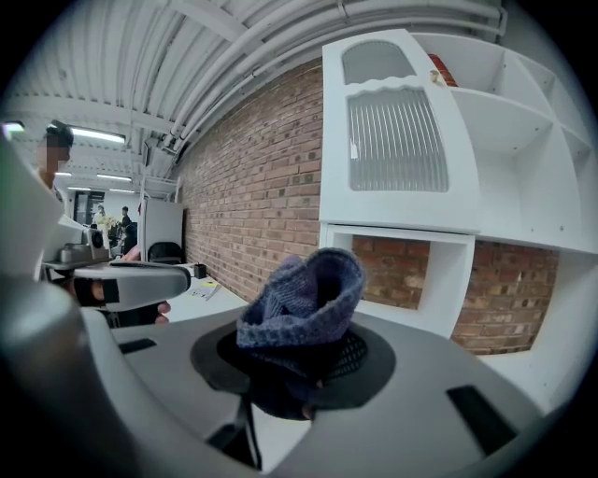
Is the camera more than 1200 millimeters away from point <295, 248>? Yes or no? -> No.
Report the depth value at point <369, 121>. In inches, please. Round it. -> The camera is 9 inches from point <369, 121>.
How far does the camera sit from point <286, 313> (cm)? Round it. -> Close to 7 centimeters.
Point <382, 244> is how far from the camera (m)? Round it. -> Its depth is about 0.49 meters.
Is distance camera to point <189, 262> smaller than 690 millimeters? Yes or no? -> No.
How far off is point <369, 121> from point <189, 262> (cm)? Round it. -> Approximately 222 centimeters.
